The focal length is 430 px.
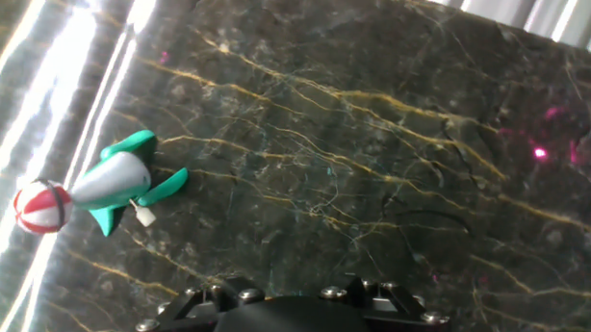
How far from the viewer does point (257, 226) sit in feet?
0.96

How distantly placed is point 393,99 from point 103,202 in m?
0.19

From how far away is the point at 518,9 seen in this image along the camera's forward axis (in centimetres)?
26.7

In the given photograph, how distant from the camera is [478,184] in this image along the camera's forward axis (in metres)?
0.27

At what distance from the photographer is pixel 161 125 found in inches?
11.82

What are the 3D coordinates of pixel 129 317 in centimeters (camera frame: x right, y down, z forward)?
(-11.6, 10.6, 30.8)

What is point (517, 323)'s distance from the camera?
27.0 centimetres

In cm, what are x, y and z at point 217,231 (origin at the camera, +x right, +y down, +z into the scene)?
(-5.3, 4.5, 29.7)

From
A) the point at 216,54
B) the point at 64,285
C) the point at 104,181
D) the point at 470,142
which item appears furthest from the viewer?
the point at 64,285

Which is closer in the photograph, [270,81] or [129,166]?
[129,166]

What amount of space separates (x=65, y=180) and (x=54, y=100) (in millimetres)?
57

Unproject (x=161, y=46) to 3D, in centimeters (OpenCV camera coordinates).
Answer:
(-9.2, -8.2, 29.8)

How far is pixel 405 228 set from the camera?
27.8cm

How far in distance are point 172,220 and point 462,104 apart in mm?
206

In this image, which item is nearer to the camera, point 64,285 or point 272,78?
point 272,78

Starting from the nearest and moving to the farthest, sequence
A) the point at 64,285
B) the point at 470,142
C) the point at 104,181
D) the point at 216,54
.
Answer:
the point at 104,181 < the point at 470,142 < the point at 216,54 < the point at 64,285

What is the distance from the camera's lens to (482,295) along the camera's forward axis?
0.894ft

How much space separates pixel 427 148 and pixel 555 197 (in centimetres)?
8.1

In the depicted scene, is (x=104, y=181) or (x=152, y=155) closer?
(x=104, y=181)

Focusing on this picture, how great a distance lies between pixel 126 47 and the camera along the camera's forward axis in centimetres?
30.2

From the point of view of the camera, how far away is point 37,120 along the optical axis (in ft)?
1.03

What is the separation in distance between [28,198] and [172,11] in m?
0.15

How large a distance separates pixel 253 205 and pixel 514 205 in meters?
0.17
